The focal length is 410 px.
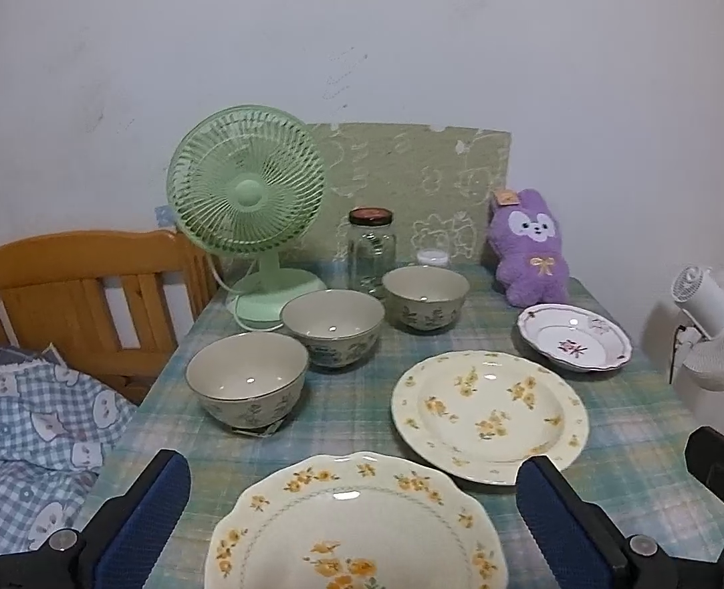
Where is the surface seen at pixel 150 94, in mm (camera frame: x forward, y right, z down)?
(642, -394, -393)

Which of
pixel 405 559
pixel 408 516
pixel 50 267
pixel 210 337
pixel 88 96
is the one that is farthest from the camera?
pixel 50 267

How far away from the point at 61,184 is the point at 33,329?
412 millimetres

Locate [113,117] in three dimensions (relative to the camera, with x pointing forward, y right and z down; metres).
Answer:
(0.654, -0.483, -0.365)

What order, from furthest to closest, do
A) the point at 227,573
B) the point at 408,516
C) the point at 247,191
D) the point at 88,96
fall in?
the point at 88,96 → the point at 247,191 → the point at 408,516 → the point at 227,573

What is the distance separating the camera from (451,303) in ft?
1.742

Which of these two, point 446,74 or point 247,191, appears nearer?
point 247,191

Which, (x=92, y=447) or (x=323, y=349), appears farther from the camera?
(x=92, y=447)

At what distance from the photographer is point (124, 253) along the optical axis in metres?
0.749

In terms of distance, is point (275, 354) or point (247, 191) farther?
point (247, 191)

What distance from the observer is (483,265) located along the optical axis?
0.795 metres

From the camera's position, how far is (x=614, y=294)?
81.4 cm

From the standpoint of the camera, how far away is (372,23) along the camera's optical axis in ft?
1.979

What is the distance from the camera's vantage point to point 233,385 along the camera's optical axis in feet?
1.367

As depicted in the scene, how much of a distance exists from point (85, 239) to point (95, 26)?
1.516ft

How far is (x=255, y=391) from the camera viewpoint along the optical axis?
0.422 m

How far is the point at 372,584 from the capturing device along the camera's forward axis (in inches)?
9.61

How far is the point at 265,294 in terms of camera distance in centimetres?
65.8

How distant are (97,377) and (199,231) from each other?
65.5 centimetres

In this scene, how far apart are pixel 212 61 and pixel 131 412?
709mm

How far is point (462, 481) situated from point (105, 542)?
33.8cm

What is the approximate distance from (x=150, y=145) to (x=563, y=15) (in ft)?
2.703

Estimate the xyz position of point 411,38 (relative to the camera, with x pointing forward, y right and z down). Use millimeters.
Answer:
(615, 88, -449)
